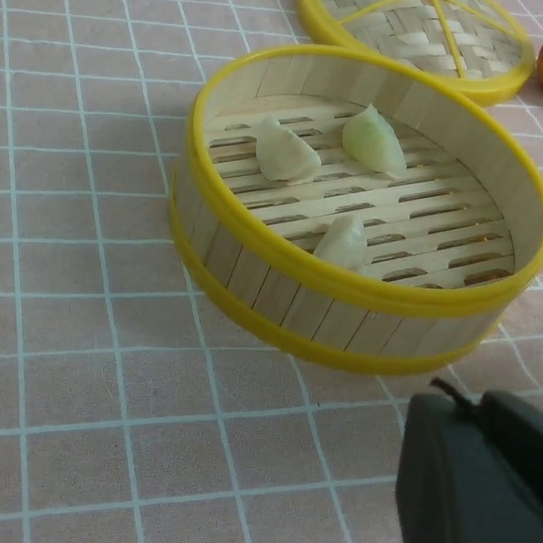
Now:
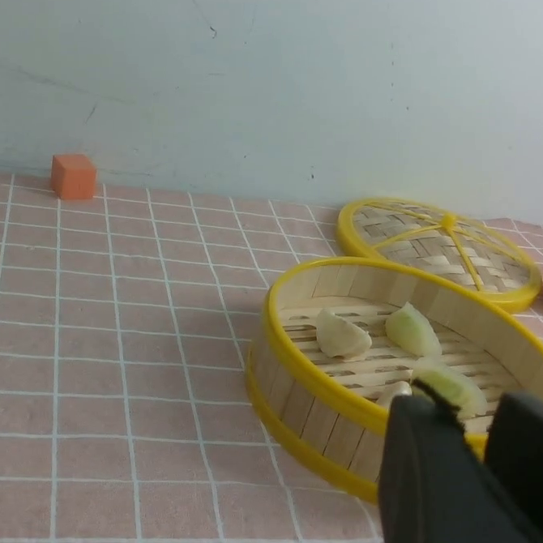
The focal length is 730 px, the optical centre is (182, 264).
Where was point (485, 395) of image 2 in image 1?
[452, 219]
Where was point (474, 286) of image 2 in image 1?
[455, 72]
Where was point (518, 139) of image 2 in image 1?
out of view
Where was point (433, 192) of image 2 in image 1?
out of view
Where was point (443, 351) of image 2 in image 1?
[408, 164]
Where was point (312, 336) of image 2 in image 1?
[251, 152]
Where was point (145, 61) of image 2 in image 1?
out of view
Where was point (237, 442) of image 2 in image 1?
[152, 291]
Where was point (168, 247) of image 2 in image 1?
[83, 27]
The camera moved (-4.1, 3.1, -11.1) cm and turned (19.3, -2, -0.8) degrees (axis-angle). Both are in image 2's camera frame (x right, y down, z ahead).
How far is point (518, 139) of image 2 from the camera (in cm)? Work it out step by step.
In image 1: out of view, so can't triangulate
Depth ≈ 85.4 cm
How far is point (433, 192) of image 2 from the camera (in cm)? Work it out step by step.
In image 1: out of view, so can't triangulate
Depth ≈ 87.3 cm
